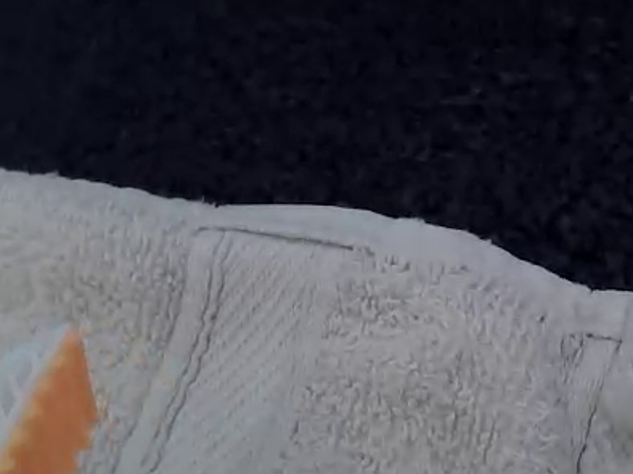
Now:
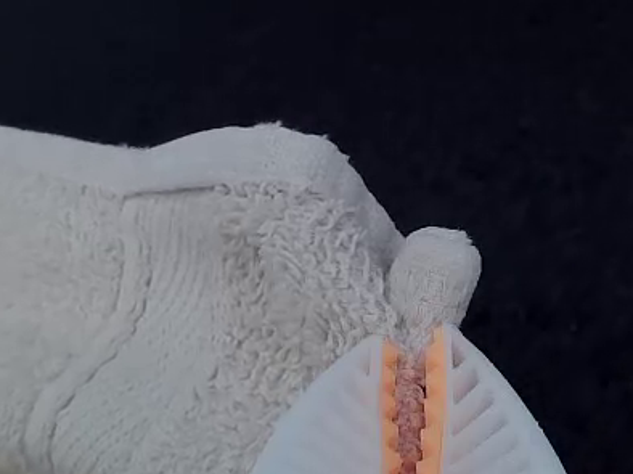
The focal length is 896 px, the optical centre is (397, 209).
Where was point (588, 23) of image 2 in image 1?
[406, 171]
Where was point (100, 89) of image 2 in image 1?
out of view
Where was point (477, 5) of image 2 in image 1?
[237, 133]
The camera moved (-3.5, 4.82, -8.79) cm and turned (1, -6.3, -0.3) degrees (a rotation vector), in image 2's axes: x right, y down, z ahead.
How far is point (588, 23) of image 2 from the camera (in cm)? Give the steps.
Same point in image 1: (406, 171)
Lens distortion: too large to triangulate
Estimated depth ≈ 24.0 cm
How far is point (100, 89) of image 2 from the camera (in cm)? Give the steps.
Same point in image 1: out of view, so can't triangulate
Estimated depth ≈ 28.8 cm
